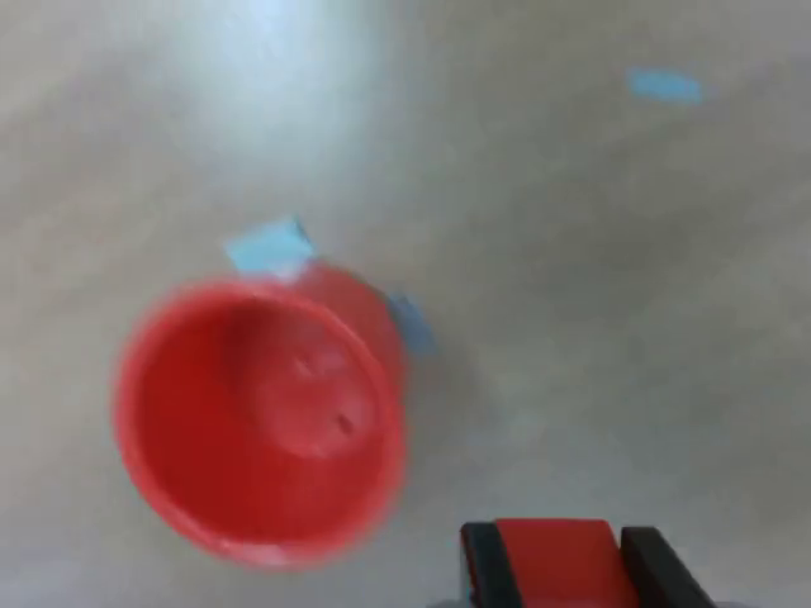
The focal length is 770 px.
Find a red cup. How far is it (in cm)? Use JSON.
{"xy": [257, 417], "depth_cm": 32.1}
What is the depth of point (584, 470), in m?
0.315
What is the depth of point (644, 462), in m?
0.311
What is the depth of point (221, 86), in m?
0.297
